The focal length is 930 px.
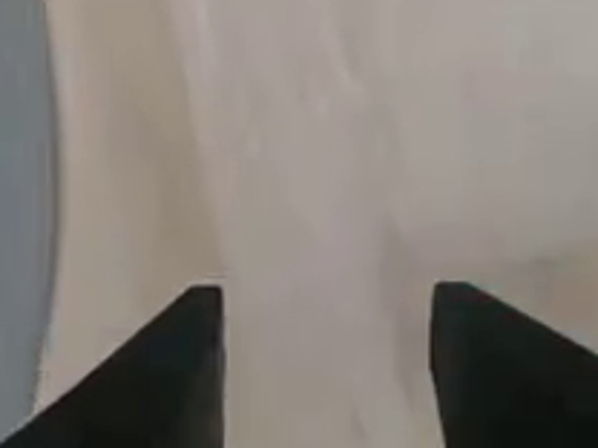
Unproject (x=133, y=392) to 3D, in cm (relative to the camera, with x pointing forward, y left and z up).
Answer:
(7.6, 1.4, -1.4)

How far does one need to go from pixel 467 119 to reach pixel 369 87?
2.1 cm

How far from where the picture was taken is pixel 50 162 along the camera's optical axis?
0.708ft

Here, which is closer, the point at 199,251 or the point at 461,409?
the point at 461,409

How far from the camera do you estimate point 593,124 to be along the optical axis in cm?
17.9

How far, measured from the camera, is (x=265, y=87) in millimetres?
199

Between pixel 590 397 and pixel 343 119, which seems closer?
pixel 590 397

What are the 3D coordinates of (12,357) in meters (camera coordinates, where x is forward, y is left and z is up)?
(0.221, 0.069, -0.032)

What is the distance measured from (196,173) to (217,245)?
1.6 centimetres

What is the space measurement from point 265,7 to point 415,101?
0.039 meters

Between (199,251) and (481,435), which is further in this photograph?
(199,251)

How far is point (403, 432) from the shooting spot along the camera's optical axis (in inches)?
7.60

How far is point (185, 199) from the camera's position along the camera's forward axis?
0.674 ft

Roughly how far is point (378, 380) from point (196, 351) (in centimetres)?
11.3

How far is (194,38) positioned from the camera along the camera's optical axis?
0.667 feet

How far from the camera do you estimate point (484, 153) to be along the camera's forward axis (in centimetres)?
18.5

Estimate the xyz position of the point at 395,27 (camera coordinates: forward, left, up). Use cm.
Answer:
(18.9, -1.9, 4.0)

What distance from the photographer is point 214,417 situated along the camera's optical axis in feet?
0.289

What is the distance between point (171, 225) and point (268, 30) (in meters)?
0.048

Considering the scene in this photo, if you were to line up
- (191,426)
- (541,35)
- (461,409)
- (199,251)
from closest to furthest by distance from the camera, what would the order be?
(191,426), (461,409), (541,35), (199,251)

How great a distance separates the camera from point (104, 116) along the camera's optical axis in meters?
0.211

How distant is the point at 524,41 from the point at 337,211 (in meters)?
0.050

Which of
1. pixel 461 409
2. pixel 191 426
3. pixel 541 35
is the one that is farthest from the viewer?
pixel 541 35
